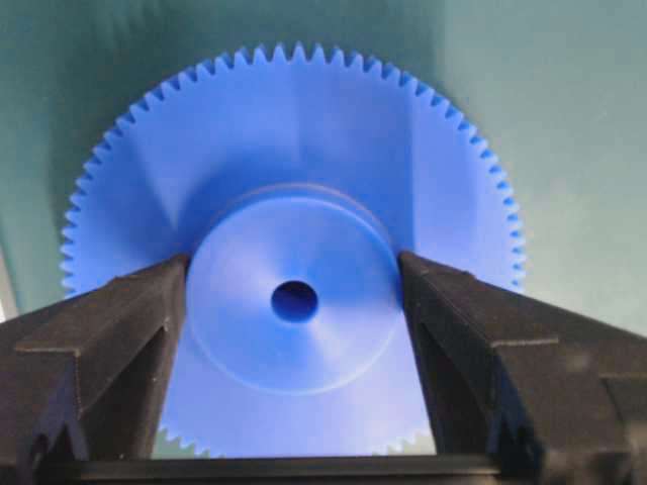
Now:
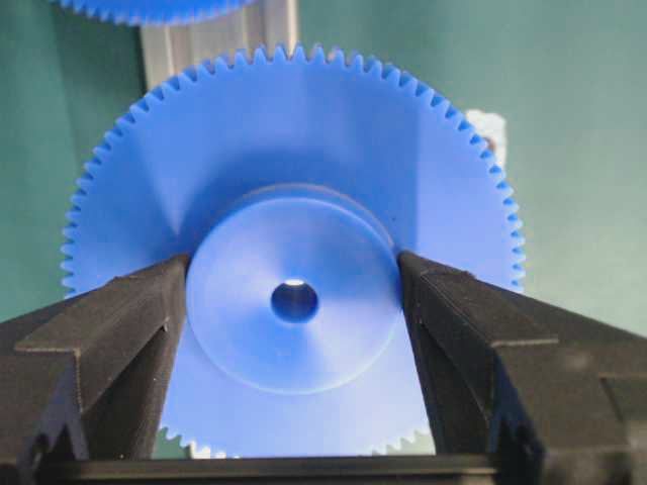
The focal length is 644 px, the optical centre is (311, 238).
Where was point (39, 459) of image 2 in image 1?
on the gripper
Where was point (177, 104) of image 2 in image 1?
moved
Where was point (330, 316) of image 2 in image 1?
moved
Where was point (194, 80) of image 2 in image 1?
moved
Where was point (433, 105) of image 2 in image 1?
moved
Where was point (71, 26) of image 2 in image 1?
out of view
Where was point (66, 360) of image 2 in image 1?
on the gripper
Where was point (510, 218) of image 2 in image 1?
moved
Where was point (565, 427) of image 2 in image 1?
on the gripper
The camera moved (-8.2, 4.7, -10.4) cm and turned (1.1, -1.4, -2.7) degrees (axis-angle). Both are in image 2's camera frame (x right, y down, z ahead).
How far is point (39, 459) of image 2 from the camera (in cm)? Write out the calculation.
Same point in image 1: it moves with the camera, so can't triangulate
Estimated depth: about 8.3 cm
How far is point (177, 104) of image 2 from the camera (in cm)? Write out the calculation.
Same point in image 1: it moved, so can't triangulate
Estimated depth: about 15.5 cm
